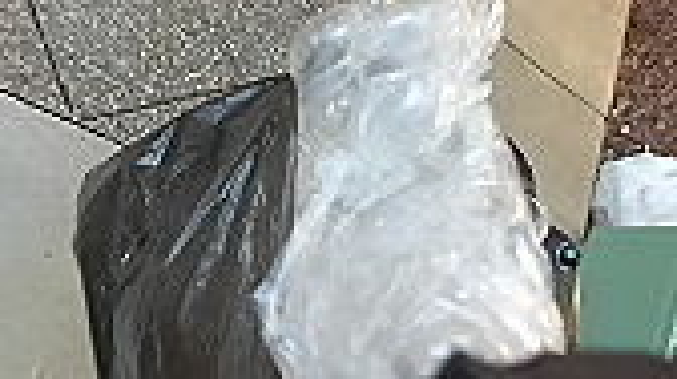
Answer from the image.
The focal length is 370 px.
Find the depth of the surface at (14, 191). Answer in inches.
Roughly 25.1 inches.
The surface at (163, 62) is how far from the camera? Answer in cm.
Its depth is about 76.7 centimetres.
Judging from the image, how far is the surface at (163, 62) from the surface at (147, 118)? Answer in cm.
approx 13.0 centimetres
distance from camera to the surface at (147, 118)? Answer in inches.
The surface at (147, 118) sits about 28.9 inches away.
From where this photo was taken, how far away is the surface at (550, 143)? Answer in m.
Roughly 1.139 metres from the viewpoint.
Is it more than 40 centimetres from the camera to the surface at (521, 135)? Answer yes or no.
yes
